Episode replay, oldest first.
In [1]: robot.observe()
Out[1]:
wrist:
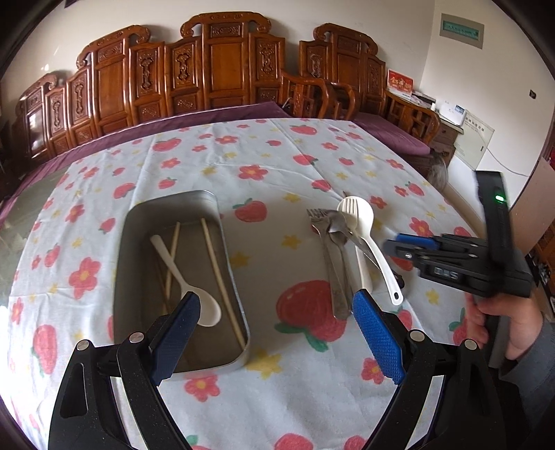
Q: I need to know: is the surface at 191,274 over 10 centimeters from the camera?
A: Yes.
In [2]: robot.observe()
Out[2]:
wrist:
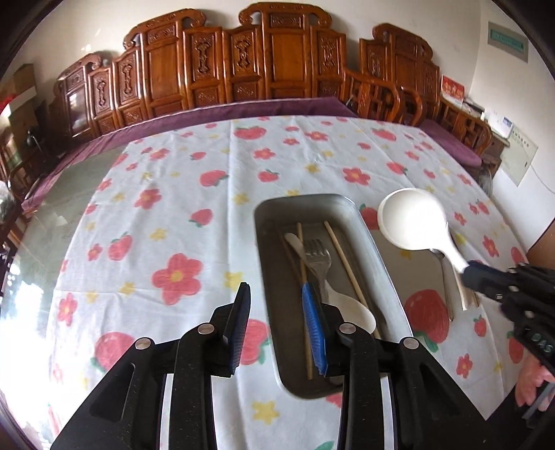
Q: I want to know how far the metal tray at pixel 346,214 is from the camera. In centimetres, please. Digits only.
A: 25.9
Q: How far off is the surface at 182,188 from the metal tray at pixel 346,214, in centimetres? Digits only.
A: 27.7
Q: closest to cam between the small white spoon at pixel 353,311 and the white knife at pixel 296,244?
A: small white spoon
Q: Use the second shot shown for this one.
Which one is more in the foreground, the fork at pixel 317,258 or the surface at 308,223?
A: fork at pixel 317,258
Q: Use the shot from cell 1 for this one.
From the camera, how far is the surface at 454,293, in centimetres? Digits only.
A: 24.0
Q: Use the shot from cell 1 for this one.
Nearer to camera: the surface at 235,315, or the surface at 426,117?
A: surface at 235,315
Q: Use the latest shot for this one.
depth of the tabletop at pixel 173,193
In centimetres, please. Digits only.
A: 33.9
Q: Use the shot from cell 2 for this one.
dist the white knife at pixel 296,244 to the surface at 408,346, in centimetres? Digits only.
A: 20.5
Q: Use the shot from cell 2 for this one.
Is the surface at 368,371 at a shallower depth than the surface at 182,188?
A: Yes.
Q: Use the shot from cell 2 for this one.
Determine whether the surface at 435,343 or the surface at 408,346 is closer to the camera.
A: surface at 408,346
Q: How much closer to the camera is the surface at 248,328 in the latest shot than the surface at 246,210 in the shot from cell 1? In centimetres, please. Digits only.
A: 11.1
